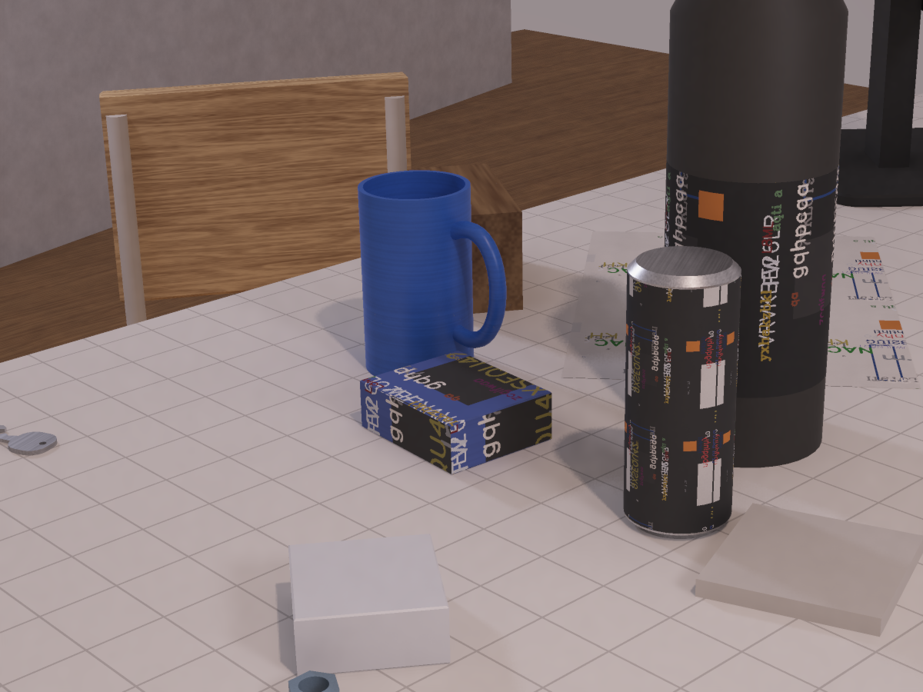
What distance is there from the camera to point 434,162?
516.2cm

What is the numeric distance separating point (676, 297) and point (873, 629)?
0.17 m

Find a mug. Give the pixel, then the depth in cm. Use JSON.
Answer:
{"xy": [422, 269], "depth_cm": 96.7}

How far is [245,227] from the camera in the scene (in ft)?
7.64

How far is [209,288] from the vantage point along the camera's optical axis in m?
2.35

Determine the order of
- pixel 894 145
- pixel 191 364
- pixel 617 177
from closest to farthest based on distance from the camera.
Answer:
pixel 191 364 → pixel 894 145 → pixel 617 177

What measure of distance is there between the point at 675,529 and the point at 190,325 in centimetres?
42.4

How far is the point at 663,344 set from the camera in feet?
2.51

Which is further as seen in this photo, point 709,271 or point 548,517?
point 548,517

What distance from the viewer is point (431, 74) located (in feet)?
18.91

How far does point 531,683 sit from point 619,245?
59.6 centimetres

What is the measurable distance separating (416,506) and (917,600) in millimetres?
249

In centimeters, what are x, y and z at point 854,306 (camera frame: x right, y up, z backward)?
(26.1, 2.6, -110.3)

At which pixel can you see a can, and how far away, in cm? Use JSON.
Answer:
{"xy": [681, 390], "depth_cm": 77.0}

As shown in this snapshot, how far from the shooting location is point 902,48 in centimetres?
135.1

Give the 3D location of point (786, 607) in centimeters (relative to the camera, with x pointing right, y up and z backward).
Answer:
(14.3, -11.5, -73.2)

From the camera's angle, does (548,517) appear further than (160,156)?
No

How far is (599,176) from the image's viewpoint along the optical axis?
497.0 centimetres

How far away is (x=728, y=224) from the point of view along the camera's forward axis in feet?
2.73
